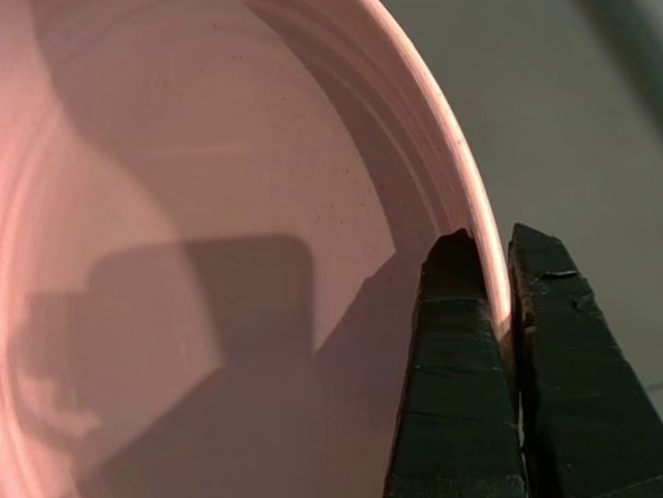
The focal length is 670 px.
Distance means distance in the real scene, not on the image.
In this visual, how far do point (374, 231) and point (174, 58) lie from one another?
0.227 ft

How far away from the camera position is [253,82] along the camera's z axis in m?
0.172

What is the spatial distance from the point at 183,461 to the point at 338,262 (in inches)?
3.08

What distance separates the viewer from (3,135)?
0.679 feet

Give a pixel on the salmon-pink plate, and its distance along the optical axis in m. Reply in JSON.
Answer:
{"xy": [147, 267], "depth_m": 0.203}

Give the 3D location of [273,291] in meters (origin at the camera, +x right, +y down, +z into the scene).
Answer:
(-0.014, 0.011, 0.182)

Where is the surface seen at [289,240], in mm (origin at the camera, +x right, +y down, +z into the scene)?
(-10, -2, 177)

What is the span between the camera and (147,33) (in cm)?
18.3

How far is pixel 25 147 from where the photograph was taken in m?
0.208

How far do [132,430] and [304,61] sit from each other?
0.387 feet

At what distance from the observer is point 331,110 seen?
0.161 metres

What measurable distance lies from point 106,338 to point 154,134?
62 millimetres

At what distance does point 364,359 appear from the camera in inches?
6.45

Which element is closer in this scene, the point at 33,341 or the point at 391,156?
the point at 391,156

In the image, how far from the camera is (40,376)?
0.702 ft

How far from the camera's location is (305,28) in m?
0.156

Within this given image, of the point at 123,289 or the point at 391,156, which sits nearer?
the point at 391,156
